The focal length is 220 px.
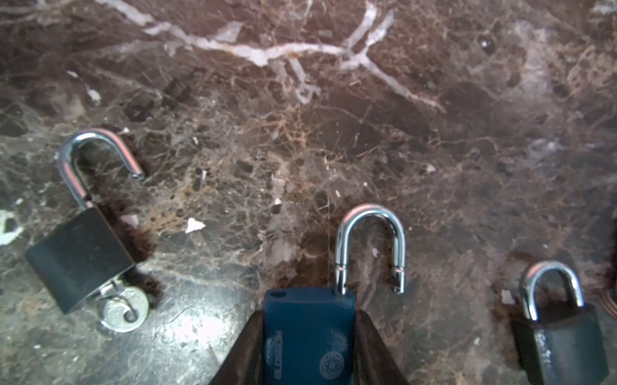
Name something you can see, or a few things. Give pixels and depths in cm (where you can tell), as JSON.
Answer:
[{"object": "blue padlock", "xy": [307, 346], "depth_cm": 7.4}, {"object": "smaller dark padlock", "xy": [564, 343]}, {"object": "key", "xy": [124, 309], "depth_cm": 8.9}, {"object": "dark grey padlock", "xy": [79, 257], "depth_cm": 8.3}]

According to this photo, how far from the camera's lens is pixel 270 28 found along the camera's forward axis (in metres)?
0.099

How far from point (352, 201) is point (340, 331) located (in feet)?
0.163

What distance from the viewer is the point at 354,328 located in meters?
0.078

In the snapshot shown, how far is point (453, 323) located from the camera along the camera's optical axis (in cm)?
10.1

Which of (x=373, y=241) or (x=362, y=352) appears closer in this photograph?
(x=362, y=352)

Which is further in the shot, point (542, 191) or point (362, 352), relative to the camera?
point (542, 191)

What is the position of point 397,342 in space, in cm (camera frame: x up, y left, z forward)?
(-6.2, -4.2, 10.0)

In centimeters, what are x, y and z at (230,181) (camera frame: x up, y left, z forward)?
(0.8, 3.4, 9.8)

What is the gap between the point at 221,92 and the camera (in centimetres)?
9.8

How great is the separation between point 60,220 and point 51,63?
0.215ft

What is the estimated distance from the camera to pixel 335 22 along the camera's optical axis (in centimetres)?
10.1

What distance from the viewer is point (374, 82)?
0.101 metres

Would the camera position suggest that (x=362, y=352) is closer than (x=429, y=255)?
Yes

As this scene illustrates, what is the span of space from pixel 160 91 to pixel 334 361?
0.413ft

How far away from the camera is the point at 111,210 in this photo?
0.312 feet

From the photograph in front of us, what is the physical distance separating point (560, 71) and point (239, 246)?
172 mm

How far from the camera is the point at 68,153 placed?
0.297 feet
